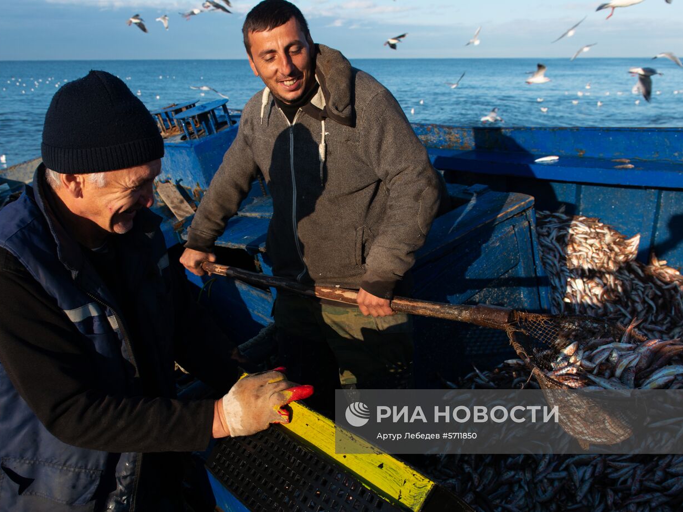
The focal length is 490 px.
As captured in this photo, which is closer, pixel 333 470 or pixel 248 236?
pixel 333 470

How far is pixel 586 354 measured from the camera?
3.87 metres

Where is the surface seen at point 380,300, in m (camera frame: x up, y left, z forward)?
(-0.24, -0.21, 2.70)

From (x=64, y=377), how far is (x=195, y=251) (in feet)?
6.80

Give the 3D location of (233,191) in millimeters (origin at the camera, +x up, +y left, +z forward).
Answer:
(454, 760, 3471)

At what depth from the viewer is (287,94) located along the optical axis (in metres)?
2.72

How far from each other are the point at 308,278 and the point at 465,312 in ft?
3.60

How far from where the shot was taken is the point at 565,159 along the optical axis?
6162 millimetres

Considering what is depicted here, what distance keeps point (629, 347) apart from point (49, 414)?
3911 millimetres

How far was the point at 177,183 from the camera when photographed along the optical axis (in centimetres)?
711

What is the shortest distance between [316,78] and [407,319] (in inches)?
60.5

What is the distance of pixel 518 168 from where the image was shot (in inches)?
237

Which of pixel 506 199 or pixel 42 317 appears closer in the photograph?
pixel 42 317

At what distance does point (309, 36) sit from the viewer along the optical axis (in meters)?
2.78

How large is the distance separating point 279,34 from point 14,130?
36.5m

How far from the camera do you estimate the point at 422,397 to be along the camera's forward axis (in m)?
3.84

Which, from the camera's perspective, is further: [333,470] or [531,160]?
[531,160]

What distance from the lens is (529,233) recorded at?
453 centimetres

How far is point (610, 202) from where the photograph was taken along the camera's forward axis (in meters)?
5.76

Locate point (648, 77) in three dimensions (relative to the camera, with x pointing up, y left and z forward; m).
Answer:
(2.47, -4.26, 6.91)

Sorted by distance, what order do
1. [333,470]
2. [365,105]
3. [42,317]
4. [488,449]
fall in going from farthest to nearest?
[488,449], [365,105], [333,470], [42,317]

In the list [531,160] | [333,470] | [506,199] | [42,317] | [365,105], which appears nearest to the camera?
[42,317]

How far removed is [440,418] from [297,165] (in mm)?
2286
